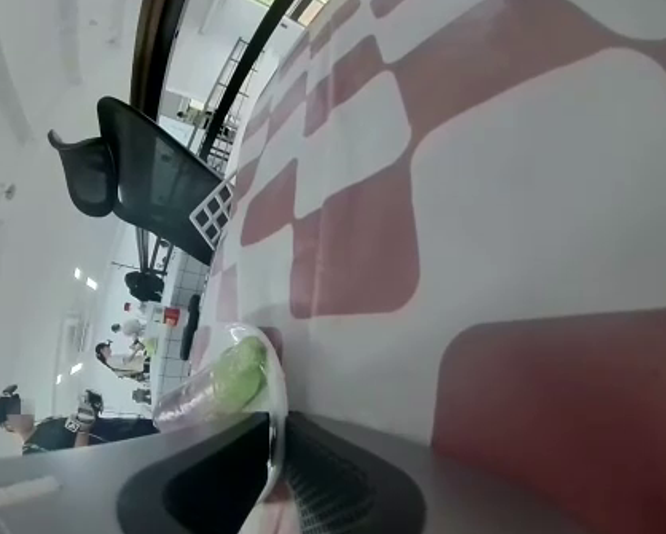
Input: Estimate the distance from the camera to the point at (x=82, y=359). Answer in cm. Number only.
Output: 260.7
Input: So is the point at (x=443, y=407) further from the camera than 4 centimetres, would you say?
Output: yep
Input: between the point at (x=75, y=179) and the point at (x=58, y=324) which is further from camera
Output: point at (x=58, y=324)
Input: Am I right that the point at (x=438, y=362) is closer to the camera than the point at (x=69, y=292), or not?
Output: yep
